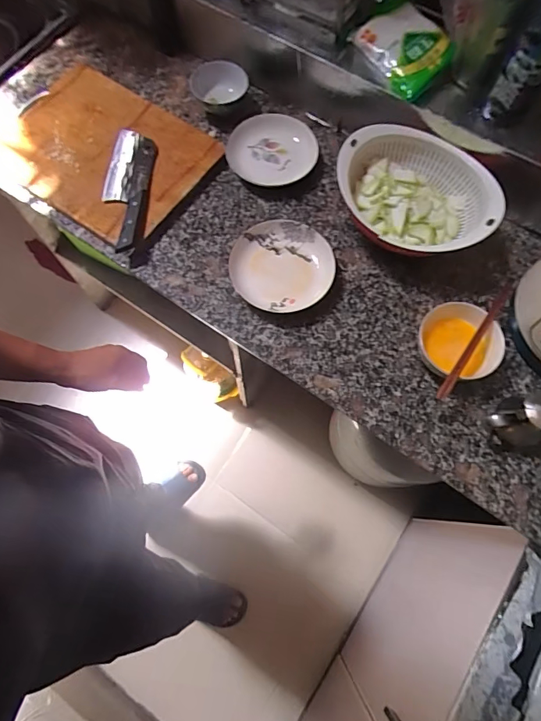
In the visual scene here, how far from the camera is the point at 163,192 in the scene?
2.647ft

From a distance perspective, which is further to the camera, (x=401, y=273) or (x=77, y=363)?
(x=401, y=273)

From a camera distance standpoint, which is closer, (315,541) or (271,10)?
(271,10)

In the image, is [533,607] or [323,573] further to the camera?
[323,573]

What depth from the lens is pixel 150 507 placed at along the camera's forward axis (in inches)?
51.91

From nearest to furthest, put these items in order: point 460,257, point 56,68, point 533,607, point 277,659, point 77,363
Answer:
1. point 77,363
2. point 533,607
3. point 460,257
4. point 56,68
5. point 277,659

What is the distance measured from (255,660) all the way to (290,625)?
0.13 metres

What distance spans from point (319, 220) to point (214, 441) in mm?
842

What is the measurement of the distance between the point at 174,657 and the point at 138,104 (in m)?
1.41

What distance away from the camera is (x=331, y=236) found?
797 mm

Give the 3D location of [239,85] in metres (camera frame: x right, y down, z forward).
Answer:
(-0.059, -0.524, 0.832)

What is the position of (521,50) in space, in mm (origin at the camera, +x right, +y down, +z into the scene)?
(351, -433, 611)

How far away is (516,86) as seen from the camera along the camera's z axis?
2.128ft

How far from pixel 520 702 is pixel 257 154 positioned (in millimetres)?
961

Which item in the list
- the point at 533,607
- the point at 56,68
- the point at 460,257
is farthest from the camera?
the point at 56,68

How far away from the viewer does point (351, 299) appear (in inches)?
30.00

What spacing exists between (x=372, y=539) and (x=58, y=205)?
116.4cm

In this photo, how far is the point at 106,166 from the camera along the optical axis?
0.81 metres

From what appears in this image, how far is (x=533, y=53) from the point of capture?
604mm

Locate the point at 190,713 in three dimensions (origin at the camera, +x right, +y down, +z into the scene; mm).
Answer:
(-216, 955, 1181)

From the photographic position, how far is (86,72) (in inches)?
34.64

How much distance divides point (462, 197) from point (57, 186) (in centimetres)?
72.2

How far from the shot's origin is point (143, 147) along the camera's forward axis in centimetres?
82.0
